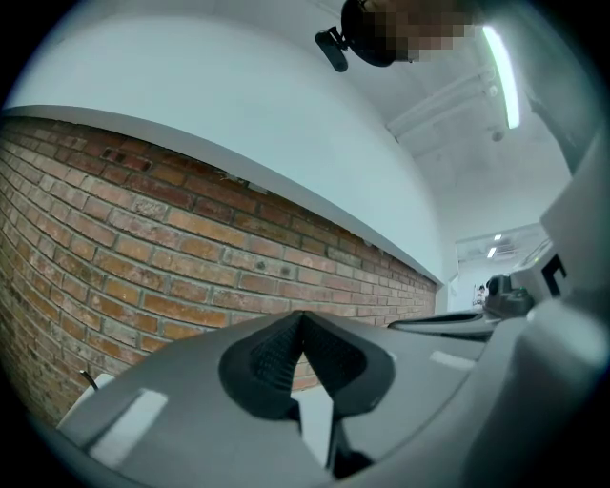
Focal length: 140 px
If I'm looking through this camera, how far away is the surface at (199, 234)? Tell me briefly. About 340mm.
What's the distance to the surface at (182, 197) from the camera position? Tell me briefly. Around 323mm.
Guess how far the surface at (348, 295) is from the lens. Tell me briefly. About 600mm from the camera.
Is the surface at (236, 193) nearer to the point the photo was taken from than the surface at (235, 136)? nope
For this image, determine the depth of the surface at (319, 149). Tell me briefly. Depth: 443mm.
How distant is the surface at (319, 149) from the surface at (348, 295)? Answer in a sentence. The distance is about 594mm.
I want to know how far the surface at (235, 237) is from the camera. Answer in a sentence. I'd say 394mm.
